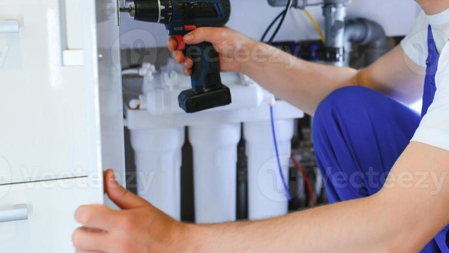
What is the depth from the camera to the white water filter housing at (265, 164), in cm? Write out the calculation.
Opposite edges: (267, 120), (272, 217)
Actual size parallel to the image plane ≈ 22.5 cm
Size in pixels = sqrt((272 - 267)^2 + (217 - 120)^2) = 97 px
Focal length ≈ 690 px
Depth = focal length * actual size / size in pixels = 690 * 22.5 / 97 = 160.1 cm
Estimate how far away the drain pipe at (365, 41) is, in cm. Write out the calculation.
Opposite edges: (348, 18), (375, 60)
Actual size parallel to the image plane ≈ 12.9 cm
Size in pixels = sqrt((375 - 348)^2 + (60 - 18)^2) = 50 px
Depth = focal length * actual size / size in pixels = 690 * 12.9 / 50 = 178.0 cm
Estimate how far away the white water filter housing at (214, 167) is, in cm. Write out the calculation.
Opposite edges: (214, 123), (214, 222)
Actual size parallel to the image plane ≈ 22.6 cm
Size in pixels = 222 - 123 = 99 px
Depth = focal length * actual size / size in pixels = 690 * 22.6 / 99 = 157.5 cm
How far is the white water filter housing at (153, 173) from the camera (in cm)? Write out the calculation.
Opposite edges: (174, 127), (174, 218)
Actual size parallel to the image plane ≈ 20.0 cm
Size in pixels = 218 - 127 = 91 px
Depth = focal length * actual size / size in pixels = 690 * 20.0 / 91 = 151.6 cm
